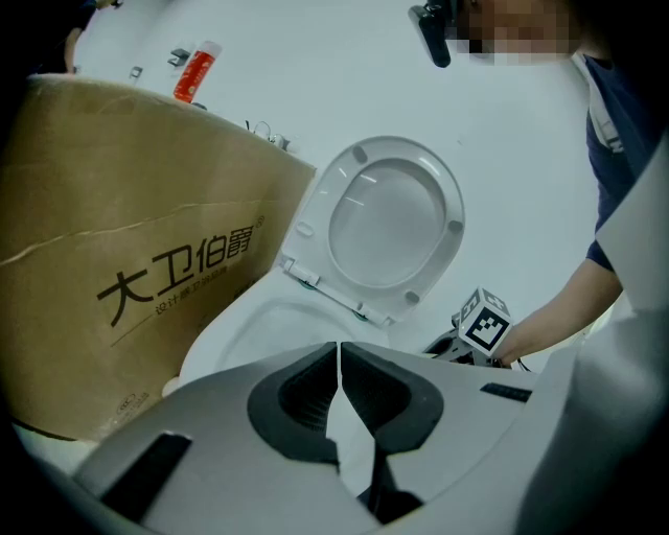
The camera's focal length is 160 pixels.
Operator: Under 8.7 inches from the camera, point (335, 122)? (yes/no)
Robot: No.
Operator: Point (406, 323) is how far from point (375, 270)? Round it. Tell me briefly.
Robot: Straight line: 20 inches.
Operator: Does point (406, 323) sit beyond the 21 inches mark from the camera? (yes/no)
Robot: Yes.
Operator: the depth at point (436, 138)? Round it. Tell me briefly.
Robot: About 16 inches from the camera.
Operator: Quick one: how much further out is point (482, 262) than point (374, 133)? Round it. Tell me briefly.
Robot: Roughly 4 inches.
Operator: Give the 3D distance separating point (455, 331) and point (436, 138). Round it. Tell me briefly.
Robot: Approximately 25 inches.
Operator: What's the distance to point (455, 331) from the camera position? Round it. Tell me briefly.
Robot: About 10 inches from the camera.
